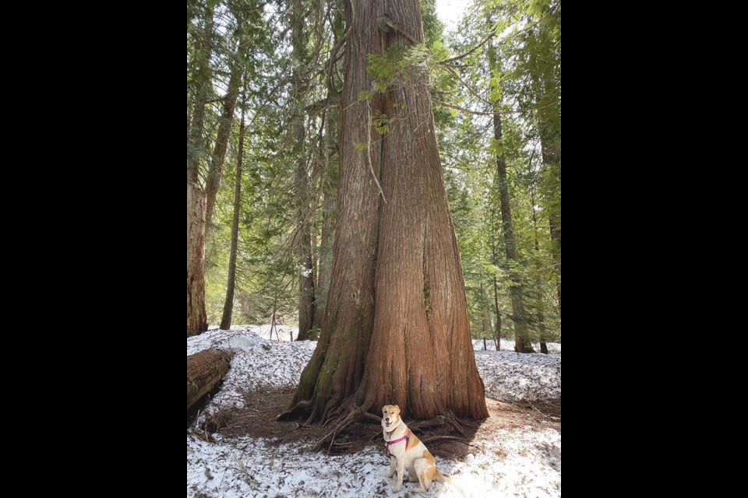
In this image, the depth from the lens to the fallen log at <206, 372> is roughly 465 centimeters.
